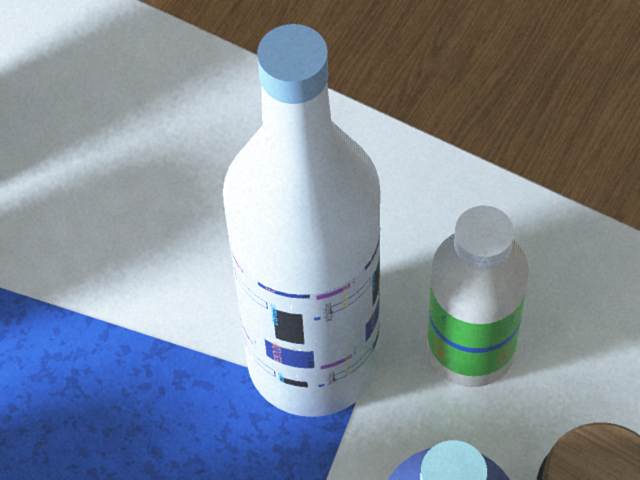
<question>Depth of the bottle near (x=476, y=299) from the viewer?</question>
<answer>The bottle near (x=476, y=299) sits about 92 cm away.</answer>
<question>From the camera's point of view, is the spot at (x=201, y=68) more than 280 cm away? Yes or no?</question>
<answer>No.</answer>
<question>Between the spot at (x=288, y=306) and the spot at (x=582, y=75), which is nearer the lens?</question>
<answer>The spot at (x=288, y=306) is the nearer one.</answer>
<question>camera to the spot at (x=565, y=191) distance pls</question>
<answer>The spot at (x=565, y=191) sits about 197 cm away.</answer>
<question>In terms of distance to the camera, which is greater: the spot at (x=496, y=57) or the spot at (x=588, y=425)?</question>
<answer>Looks like the spot at (x=496, y=57).</answer>
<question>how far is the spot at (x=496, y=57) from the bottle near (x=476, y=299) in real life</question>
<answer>roughly 118 cm</answer>
